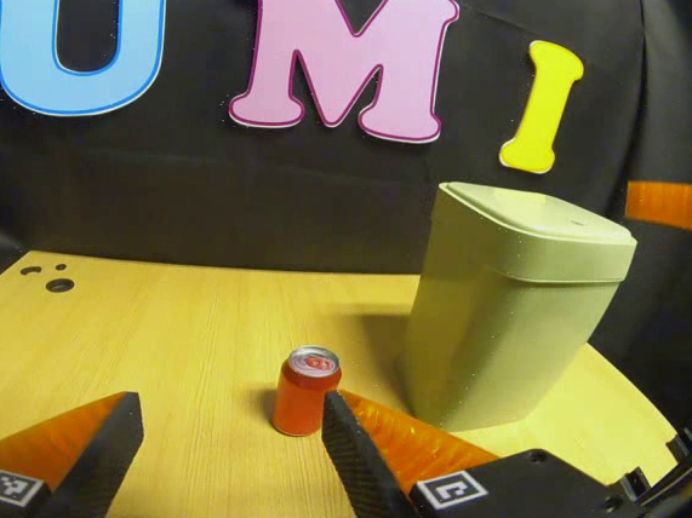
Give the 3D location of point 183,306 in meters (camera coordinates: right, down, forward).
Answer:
(-0.266, 0.095, 0.602)

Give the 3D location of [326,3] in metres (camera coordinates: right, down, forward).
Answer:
(0.004, -0.435, 0.475)

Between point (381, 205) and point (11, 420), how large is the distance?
0.677m

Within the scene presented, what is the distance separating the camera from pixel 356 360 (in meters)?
0.554

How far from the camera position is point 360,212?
702 millimetres

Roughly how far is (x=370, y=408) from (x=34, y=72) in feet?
2.269

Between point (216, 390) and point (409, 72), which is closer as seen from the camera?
point (216, 390)

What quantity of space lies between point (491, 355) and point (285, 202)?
0.450 m

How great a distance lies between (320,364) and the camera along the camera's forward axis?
374mm

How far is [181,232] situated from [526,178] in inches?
27.66

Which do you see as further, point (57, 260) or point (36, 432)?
point (57, 260)

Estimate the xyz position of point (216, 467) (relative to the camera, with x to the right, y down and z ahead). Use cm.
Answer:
(-11.2, 24.7, 33.0)

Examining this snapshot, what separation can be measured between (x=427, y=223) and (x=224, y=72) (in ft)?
1.561

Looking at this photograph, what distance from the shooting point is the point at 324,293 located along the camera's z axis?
2.409ft

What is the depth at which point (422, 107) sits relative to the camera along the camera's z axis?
0.603 meters

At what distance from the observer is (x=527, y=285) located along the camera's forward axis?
0.316m

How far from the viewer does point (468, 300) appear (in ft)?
1.194

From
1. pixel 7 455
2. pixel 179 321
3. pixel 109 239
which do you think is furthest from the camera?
pixel 109 239

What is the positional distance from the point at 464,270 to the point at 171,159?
485 millimetres

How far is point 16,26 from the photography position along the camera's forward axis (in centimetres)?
34.4

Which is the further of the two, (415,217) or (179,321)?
(415,217)

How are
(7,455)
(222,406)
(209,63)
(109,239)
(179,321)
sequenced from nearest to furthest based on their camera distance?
(7,455) → (222,406) → (209,63) → (179,321) → (109,239)

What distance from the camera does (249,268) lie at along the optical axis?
2.422ft
